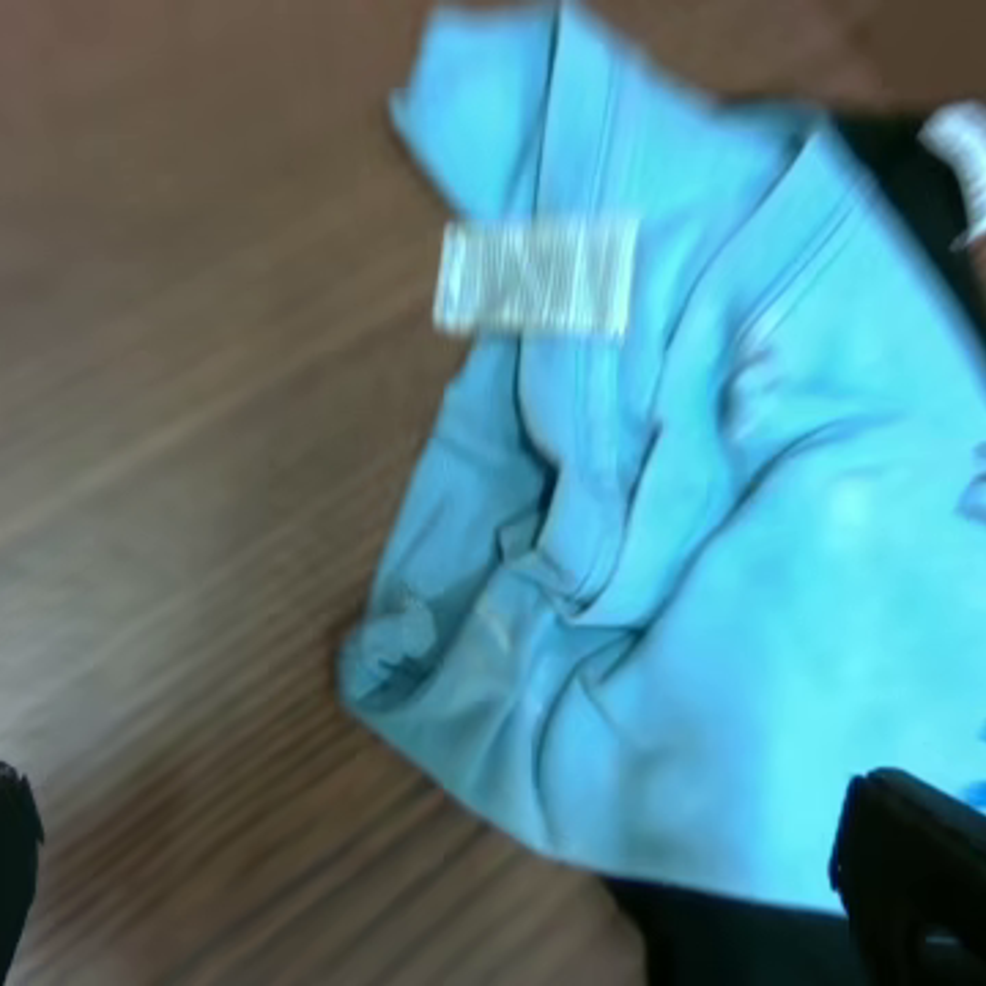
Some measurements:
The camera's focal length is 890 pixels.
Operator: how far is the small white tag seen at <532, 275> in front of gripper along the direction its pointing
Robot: around 0.137 m
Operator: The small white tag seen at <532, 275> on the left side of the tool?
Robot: no
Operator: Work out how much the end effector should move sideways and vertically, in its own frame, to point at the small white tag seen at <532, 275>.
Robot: 0.022 m right and 0.031 m up
